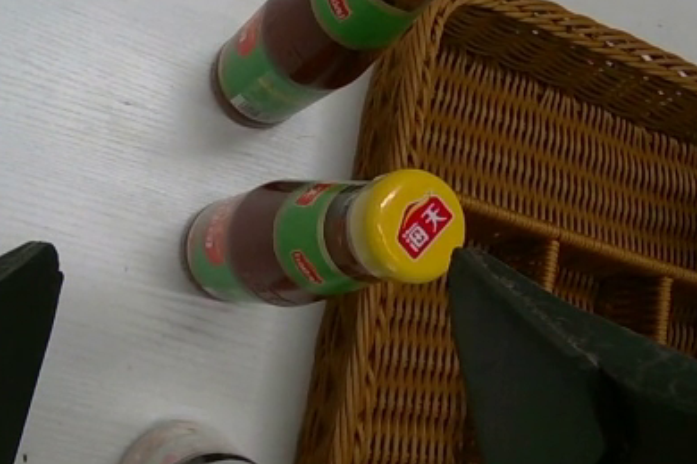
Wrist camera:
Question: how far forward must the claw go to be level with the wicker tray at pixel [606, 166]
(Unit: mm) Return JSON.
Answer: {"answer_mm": 223}

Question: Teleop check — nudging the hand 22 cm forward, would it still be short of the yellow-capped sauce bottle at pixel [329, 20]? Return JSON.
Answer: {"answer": false}

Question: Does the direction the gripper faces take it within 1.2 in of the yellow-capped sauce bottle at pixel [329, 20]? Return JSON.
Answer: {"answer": false}

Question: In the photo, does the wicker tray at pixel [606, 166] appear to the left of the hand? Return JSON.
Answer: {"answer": false}

